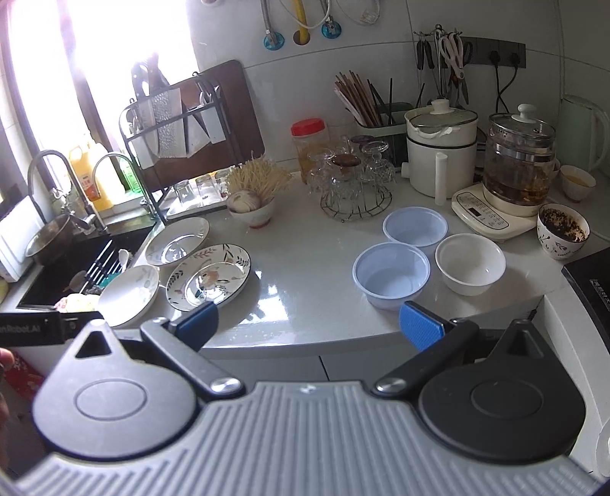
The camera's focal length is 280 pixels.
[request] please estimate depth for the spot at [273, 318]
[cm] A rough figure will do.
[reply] 44 centimetres
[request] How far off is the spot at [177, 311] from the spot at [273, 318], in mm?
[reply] 204 millimetres
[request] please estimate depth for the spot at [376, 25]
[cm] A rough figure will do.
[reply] 59 centimetres
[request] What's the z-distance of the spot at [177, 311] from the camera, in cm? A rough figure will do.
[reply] 49 centimetres
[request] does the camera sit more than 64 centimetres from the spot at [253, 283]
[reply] No
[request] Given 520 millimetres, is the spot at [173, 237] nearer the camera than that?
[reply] No
